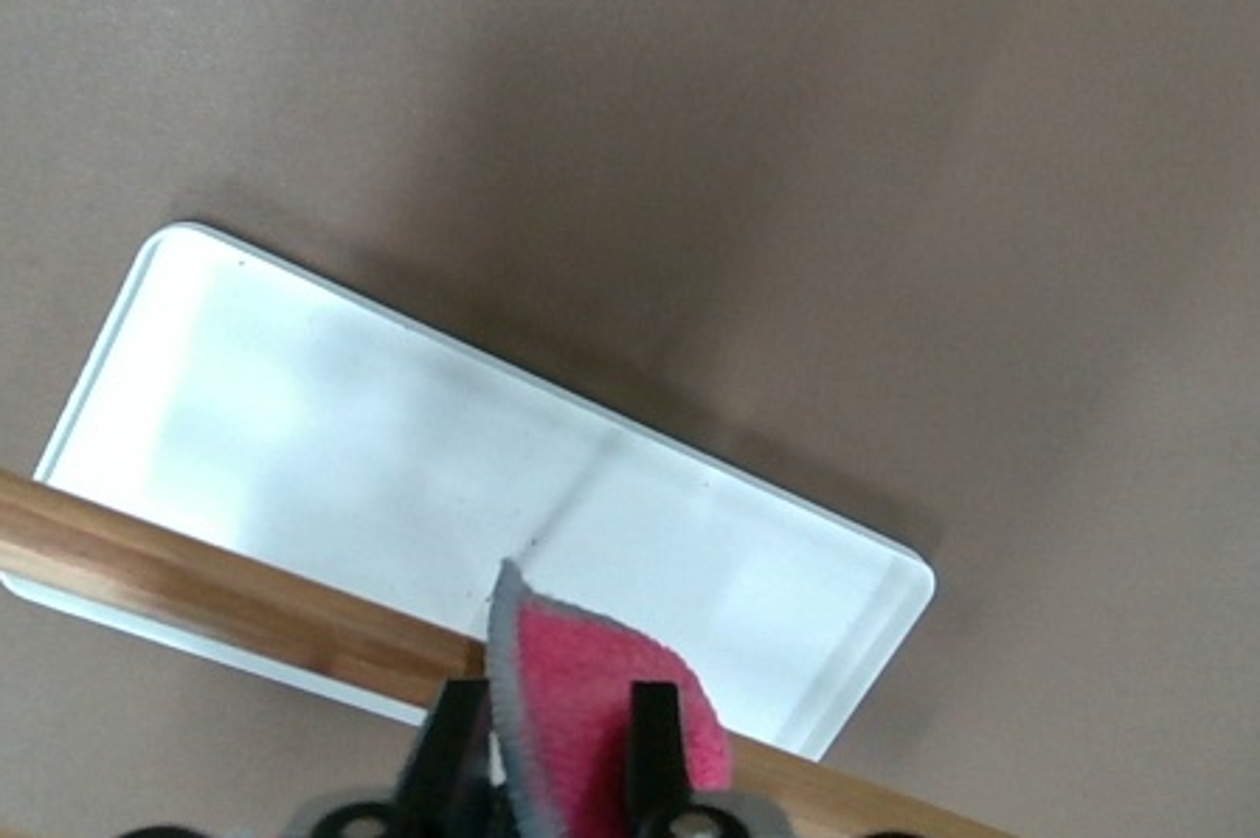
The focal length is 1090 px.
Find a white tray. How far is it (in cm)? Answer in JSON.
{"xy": [369, 437], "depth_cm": 28.2}
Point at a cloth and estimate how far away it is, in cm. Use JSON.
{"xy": [594, 785], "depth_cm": 14.0}
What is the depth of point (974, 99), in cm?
28.9
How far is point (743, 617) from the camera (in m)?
0.323
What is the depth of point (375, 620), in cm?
18.8
